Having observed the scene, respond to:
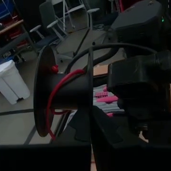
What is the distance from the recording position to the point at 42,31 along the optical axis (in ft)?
10.314

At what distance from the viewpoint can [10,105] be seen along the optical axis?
2.526 m

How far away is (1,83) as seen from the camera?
2248 millimetres

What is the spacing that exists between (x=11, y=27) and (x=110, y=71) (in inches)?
148.33

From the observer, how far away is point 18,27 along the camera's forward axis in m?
3.651

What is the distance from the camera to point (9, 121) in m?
2.156

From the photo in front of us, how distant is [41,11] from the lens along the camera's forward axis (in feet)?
9.158

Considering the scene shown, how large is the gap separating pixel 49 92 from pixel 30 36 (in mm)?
3964

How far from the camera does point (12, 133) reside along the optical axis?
6.220 feet

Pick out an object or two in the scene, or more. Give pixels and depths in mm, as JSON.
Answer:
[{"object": "black spool", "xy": [62, 97], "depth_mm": 116}]

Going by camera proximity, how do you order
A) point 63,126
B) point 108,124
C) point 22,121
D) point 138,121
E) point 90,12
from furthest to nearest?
1. point 90,12
2. point 22,121
3. point 63,126
4. point 138,121
5. point 108,124

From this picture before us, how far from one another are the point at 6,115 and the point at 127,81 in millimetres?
2558

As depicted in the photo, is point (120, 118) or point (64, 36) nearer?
point (120, 118)

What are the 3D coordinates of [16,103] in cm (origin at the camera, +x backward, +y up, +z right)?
(-250.1, -29.7, -114.7)

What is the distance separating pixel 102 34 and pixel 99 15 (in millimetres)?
659

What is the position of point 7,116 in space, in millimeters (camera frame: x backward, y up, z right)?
(-2273, -475, -1193)

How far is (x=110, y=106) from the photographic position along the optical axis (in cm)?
47.9

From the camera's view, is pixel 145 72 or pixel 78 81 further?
pixel 145 72
